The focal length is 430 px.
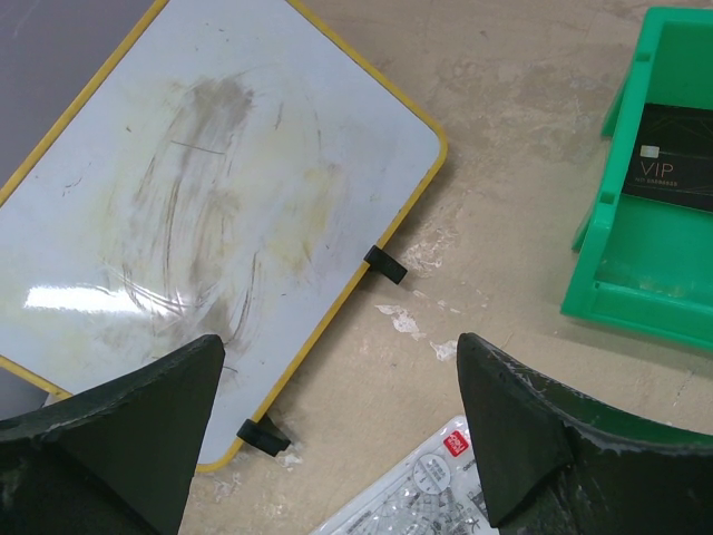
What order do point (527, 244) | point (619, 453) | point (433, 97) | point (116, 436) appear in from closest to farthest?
point (619, 453)
point (116, 436)
point (527, 244)
point (433, 97)

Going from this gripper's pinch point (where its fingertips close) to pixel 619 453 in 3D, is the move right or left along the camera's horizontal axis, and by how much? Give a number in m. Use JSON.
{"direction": "right", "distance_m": 0.043}

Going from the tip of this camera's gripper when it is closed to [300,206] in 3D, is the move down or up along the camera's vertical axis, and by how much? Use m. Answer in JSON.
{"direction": "up", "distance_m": 0.069}

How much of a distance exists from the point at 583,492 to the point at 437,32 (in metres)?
0.40

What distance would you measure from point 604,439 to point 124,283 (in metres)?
0.28

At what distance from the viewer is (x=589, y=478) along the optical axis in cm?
6.5

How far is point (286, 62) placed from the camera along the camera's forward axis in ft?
0.95

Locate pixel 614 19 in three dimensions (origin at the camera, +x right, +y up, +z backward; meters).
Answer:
(0.201, 0.200, -0.341)

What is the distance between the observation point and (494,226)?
321 mm

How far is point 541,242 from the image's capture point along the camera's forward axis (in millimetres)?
309

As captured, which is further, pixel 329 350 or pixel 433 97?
pixel 433 97

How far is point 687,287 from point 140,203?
14.00 inches

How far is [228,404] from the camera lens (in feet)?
0.97

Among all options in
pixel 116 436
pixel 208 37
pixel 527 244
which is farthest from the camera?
pixel 527 244

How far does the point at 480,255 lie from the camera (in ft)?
1.04

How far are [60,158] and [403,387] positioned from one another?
265mm

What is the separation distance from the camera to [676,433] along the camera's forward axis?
0.07 metres

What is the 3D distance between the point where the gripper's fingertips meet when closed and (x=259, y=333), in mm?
164

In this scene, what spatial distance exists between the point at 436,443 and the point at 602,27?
345 millimetres

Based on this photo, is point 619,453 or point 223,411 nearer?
point 619,453

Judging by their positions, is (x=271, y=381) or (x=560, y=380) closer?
(x=560, y=380)

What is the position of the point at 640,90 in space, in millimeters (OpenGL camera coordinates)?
(154, 100, -238)

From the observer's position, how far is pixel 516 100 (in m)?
0.34

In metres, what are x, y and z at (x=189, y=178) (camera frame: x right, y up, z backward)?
(-0.112, 0.060, -0.281)

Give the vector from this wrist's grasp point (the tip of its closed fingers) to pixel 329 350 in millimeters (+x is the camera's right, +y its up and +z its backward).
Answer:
(-17, -35, -181)

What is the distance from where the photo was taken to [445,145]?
0.32 m

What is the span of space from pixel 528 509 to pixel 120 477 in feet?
0.27
